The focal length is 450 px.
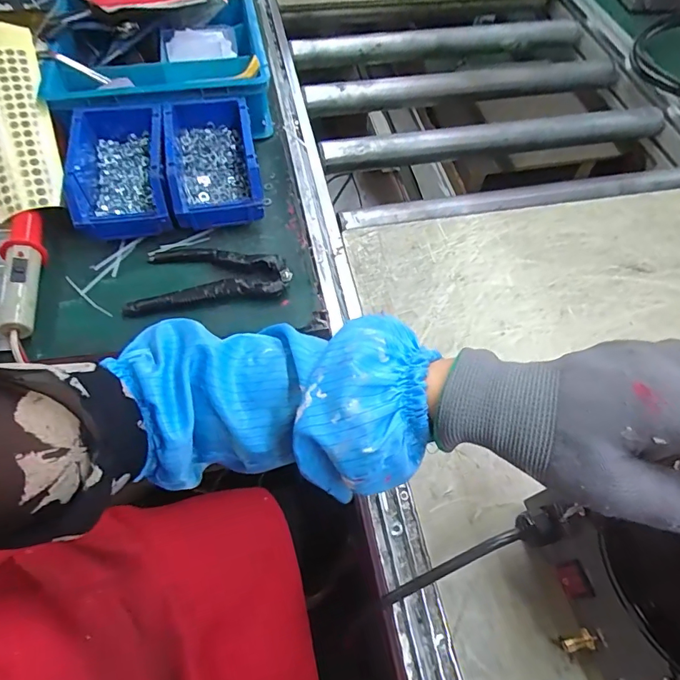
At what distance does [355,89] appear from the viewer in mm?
792

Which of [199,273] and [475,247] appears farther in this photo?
[475,247]

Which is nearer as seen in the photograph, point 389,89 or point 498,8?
point 389,89

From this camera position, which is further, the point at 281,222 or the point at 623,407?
the point at 281,222

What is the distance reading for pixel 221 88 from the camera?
1.895ft

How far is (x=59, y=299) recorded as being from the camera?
0.493 m

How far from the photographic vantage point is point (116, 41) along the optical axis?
0.653m

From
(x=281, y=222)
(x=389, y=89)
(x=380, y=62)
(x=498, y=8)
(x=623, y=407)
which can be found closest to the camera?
(x=623, y=407)

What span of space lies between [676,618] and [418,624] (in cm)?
19.2

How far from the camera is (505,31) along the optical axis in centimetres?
91.9

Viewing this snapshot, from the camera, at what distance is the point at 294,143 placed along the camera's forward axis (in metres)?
0.676

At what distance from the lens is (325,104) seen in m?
0.793

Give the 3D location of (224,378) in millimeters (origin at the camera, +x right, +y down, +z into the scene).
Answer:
(-69, 23, 270)

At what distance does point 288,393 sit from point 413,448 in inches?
3.11

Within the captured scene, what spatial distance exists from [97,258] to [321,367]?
404 mm

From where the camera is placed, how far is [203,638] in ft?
1.607

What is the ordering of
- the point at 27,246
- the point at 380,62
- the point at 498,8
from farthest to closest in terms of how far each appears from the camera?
the point at 498,8
the point at 380,62
the point at 27,246

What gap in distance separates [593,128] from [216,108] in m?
0.626

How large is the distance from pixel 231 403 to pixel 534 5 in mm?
1195

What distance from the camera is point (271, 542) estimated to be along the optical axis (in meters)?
0.580

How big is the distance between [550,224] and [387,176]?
2.480 feet

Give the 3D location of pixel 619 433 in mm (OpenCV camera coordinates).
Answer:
(118, 39, 191)

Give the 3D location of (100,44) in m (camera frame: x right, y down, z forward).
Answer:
(-0.345, -0.426, 0.653)
